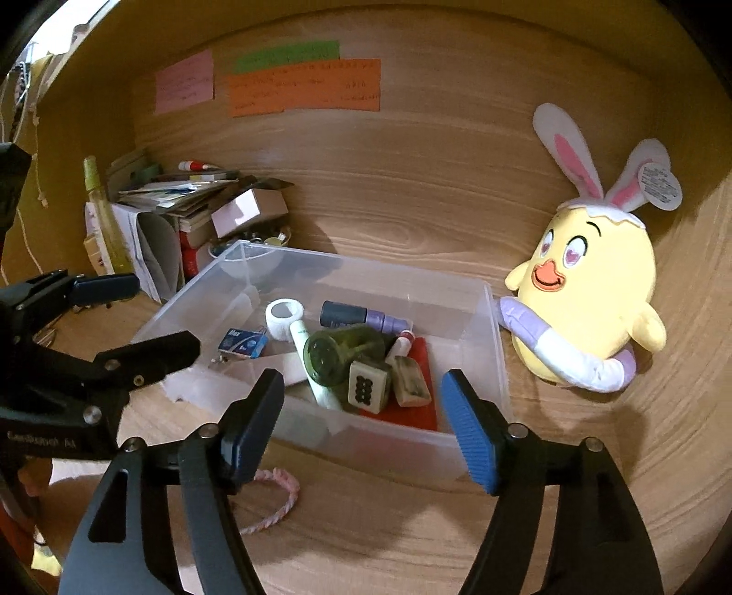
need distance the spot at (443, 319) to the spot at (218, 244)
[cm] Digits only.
28.1

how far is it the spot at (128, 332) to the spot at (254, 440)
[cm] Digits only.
32.1

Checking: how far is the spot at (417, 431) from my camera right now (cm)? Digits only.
12.9

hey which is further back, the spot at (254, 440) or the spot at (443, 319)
spot at (443, 319)

